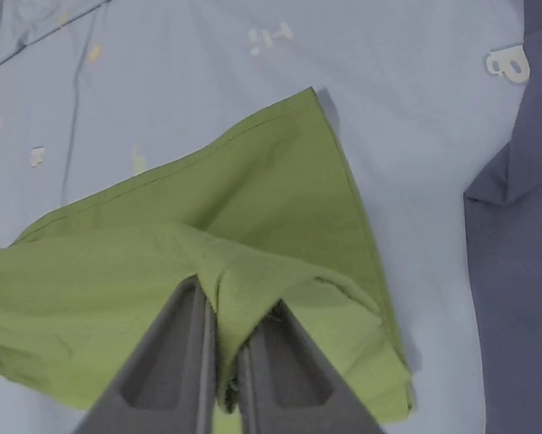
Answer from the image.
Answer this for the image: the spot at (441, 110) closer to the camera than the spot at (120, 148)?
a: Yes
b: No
a
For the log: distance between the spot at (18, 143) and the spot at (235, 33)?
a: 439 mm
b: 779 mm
a
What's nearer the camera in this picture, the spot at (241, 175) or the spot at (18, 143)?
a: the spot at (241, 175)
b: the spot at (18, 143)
a
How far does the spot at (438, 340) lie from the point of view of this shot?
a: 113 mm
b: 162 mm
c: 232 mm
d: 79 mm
c
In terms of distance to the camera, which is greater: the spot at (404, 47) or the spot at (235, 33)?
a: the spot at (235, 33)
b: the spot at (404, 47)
a
